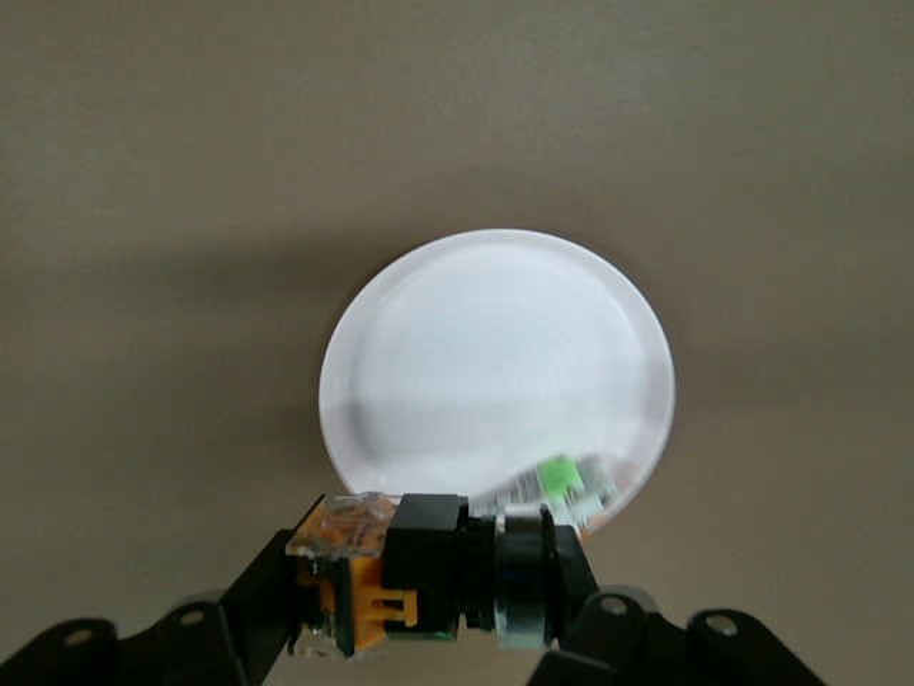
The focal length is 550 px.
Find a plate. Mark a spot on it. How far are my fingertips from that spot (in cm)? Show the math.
Where the fingertips would meet: at (423, 546), depth ≈ 16.4 cm
Plate: at (500, 350), depth ≈ 29.1 cm
Ahead = object depth − fingertip depth = 29.1 − 16.4 = 12.7 cm
Right of the fingertips ≈ 3.2 cm
Down from the fingertips ≈ -5.7 cm
Straight-line distance = √(ahead² + right² + down²) = √(12.7² + 3.2² + (-5.7)²) = 14.3 cm
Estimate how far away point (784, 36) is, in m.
0.251
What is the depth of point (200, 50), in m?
0.249
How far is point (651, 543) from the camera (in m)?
0.332
